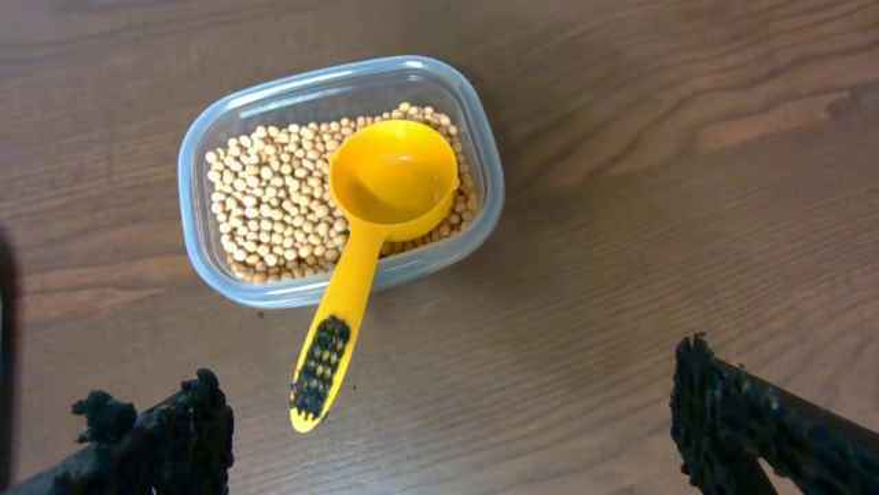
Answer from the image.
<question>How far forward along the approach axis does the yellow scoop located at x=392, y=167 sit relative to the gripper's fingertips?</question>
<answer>Looks like 17.0 cm.</answer>
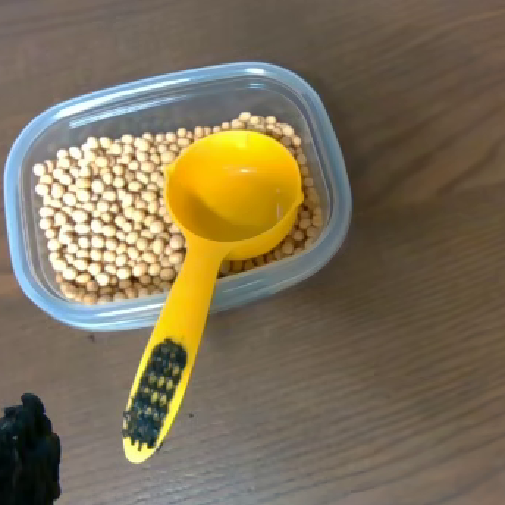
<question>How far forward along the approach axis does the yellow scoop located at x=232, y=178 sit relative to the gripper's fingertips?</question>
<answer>Looks like 17.0 cm.</answer>
